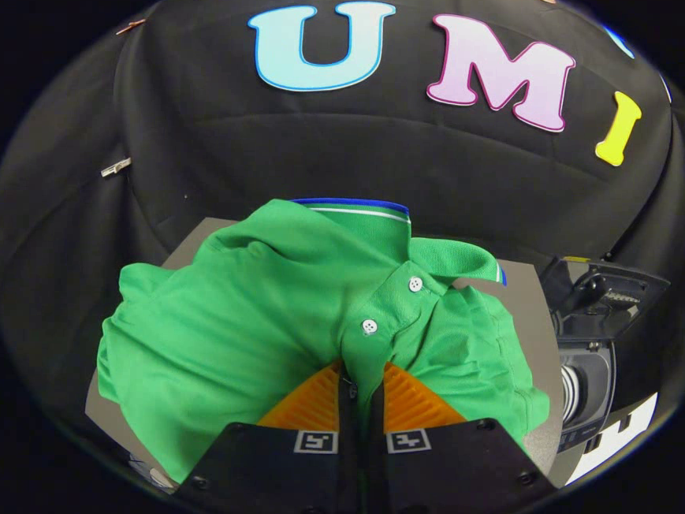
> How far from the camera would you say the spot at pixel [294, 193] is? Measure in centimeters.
Close to 74.4 centimeters.
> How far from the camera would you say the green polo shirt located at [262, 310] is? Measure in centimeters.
Close to 16.5 centimeters.
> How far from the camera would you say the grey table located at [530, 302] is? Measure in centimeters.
Close to 20.0 centimeters.
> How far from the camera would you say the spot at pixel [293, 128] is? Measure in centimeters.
Close to 58.8 centimeters.
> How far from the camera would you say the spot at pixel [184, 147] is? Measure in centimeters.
Close to 66.2 centimeters.
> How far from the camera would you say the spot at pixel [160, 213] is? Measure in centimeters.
Close to 89.7 centimeters.
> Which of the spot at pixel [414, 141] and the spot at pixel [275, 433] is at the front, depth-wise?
The spot at pixel [275, 433], I think.
